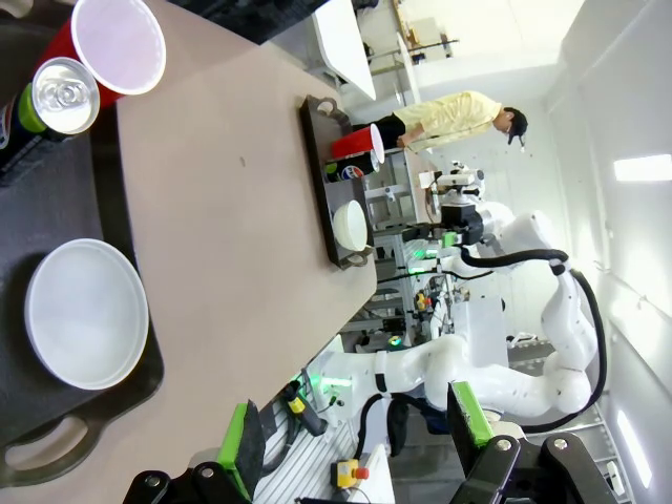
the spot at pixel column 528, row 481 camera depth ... 0.080 m
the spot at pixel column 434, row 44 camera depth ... 3.758 m
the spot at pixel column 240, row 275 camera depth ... 0.564 m
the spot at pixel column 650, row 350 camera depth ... 2.458 m
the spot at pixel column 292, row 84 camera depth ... 0.814 m
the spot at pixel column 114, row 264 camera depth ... 0.298 m
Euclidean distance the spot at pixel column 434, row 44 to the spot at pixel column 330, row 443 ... 4.224 m
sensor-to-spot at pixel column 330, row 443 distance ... 1.056 m
